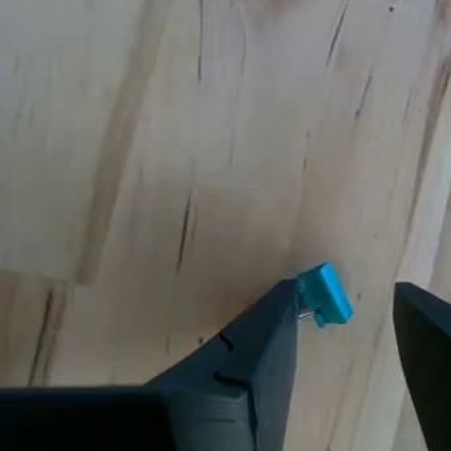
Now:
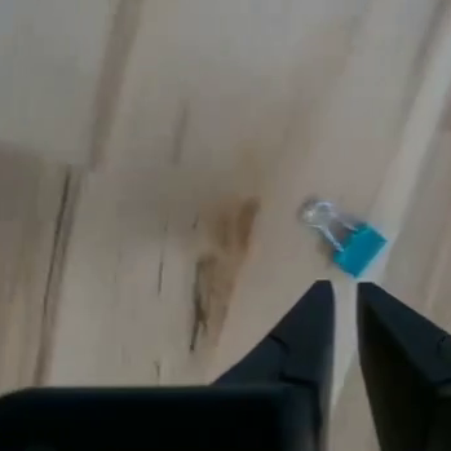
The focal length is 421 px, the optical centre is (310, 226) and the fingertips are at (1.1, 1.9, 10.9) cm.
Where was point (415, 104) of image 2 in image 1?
[424, 188]
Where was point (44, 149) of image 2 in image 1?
[22, 267]
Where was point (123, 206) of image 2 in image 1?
[117, 320]
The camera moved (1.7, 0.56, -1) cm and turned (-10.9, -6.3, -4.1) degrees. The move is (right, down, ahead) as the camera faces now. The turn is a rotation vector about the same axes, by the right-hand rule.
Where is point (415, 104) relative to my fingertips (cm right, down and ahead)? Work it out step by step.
In image 1: (424, 188)
Lens distortion: small
Without the rotation = (424, 188) rotated by (10.9, 6.3, 4.1) degrees = (486, 112)
Parallax in x = 486 − 415 = 71 px
Pixels from centre = 486 − 310 = 176 px
Depth = (focal length × move right − pixels from centre × move ahead) ÷ parallax = (421 × 1.7 − 176 × (-1)) ÷ 71 = (715.7 − (-176)) ÷ 71 = 891.7 ÷ 71 = 12.6 cm
Right of the camera = (x − centre x) × depth ÷ focal length = (415 − 310) × 12.6 ÷ 421 = 3.1 cm
Down from the camera = (y − centre y) × depth ÷ focal length = (104 − 226) × 12.6 ÷ 421 = -3.7 cm
From the fingertips = (right, down, depth) − fingertips = (3.1, -3.7, 12.6) − (1.1, 1.9, 10.9) = (2.0, -5.6, 1.7) cm
Is that point where the fingertips would close? no
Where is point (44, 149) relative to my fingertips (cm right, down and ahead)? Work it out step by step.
In image 1: (22, 267)
Lens distortion: small
Without the rotation = (22, 267) rotated by (10.9, 6.3, 4.1) degrees = (85, 169)
Parallax in x = 85 − 44 = 41 px
Pixels from centre = 85 − 310 = -225 px
Depth = (focal length × move right − pixels from centre × move ahead) ÷ parallax = (421 × 1.7 − (-225) × (-1)) ÷ 41 = (715.7 − 225) ÷ 41 = 490.7 ÷ 41 = 12.0 cm
Right of the camera = (x − centre x) × depth ÷ focal length = (44 − 310) × 12.0 ÷ 421 = -7.6 cm
Down from the camera = (y − centre y) × depth ÷ focal length = (149 − 226) × 12.0 ÷ 421 = -2.2 cm
From the fingertips = (right, down, depth) − fingertips = (-7.6, -2.2, 12.0) − (1.1, 1.9, 10.9) = (-8.7, -4.1, 1.1) cm
Is that point where the fingertips would close? no
